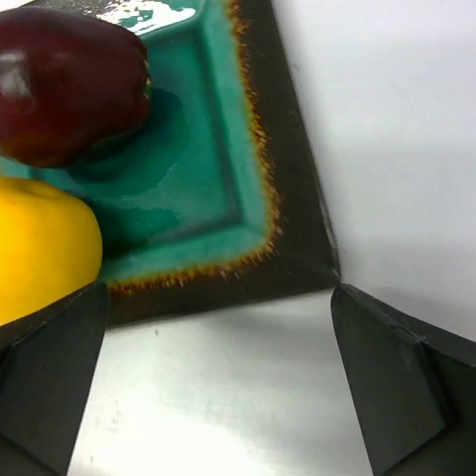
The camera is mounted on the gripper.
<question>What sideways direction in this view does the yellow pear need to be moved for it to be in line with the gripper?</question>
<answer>right</answer>
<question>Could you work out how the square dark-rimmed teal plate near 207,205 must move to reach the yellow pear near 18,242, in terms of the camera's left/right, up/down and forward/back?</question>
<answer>8cm left, then 2cm down, then 3cm back</answer>
